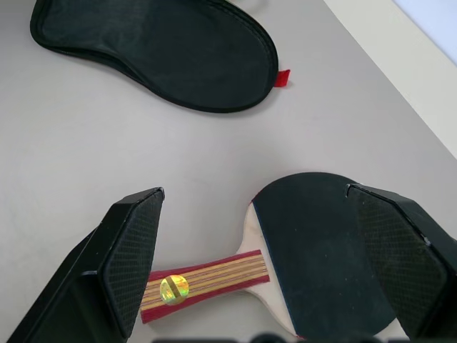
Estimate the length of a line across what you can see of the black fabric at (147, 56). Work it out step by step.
Physical size ~ 23.0 cm
Opposite edges: (75, 56), (276, 56)
Apparent size = 276 - 75 = 201 px
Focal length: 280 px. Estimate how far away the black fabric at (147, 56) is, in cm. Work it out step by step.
Depth = focal length * physical size / apparent size = 280 * 23.0 / 201 = 32.0 cm
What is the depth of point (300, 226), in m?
0.25
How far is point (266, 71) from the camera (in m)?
0.34
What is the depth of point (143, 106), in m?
0.28
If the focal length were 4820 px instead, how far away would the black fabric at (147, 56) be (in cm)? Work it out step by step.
Depth = focal length * physical size / apparent size = 4820 * 23.0 / 201 = 551.5 cm
